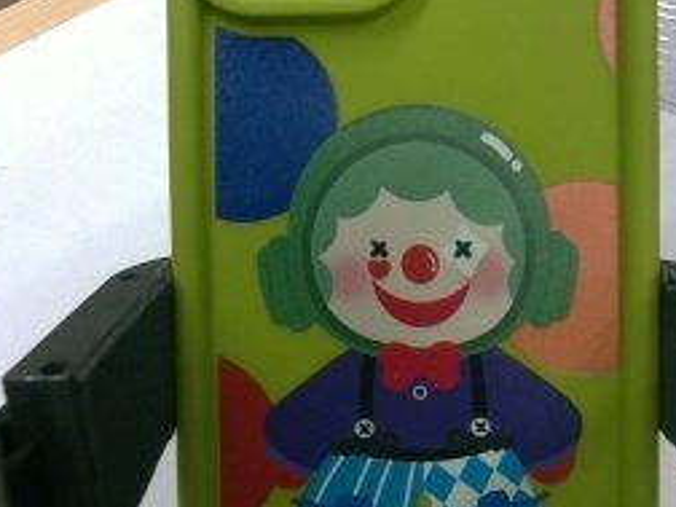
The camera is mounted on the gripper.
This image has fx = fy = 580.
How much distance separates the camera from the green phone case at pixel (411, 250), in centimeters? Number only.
7.7
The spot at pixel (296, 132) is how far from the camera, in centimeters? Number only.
7.7
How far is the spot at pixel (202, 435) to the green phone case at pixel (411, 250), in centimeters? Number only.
3.9
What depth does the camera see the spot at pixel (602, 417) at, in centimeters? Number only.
8.0
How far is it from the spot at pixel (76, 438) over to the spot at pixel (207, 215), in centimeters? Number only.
3.2
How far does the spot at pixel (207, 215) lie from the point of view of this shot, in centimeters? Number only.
7.9
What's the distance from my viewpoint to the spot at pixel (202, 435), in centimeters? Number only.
8.1
